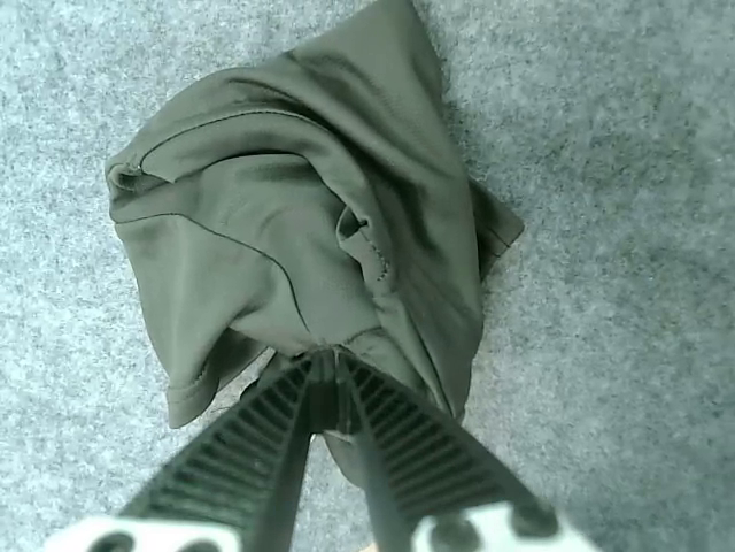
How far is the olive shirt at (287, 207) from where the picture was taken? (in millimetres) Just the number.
192

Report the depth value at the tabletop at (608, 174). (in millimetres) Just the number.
224

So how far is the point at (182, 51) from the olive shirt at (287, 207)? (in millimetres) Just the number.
98

